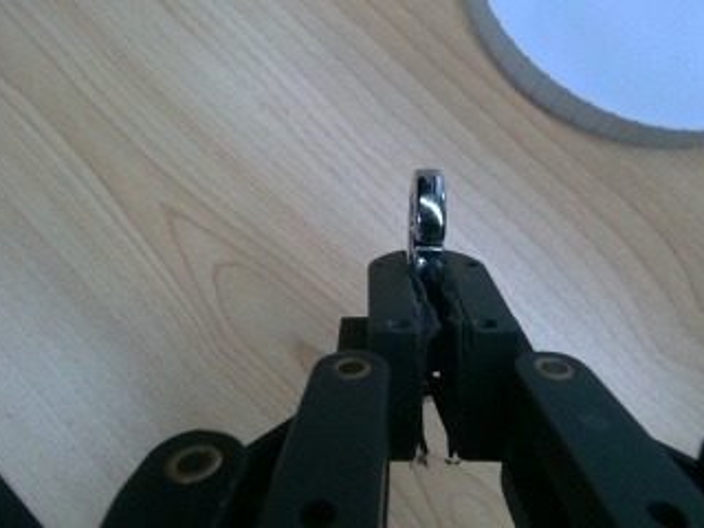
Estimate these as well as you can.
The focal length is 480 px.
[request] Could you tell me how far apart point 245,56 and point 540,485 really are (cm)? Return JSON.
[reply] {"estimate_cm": 19}
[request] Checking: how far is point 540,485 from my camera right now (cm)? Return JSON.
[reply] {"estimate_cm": 7}
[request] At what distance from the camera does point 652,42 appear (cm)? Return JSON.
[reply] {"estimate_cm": 19}
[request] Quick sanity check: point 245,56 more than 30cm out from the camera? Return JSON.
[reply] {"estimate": false}
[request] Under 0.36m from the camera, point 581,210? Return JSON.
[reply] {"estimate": true}
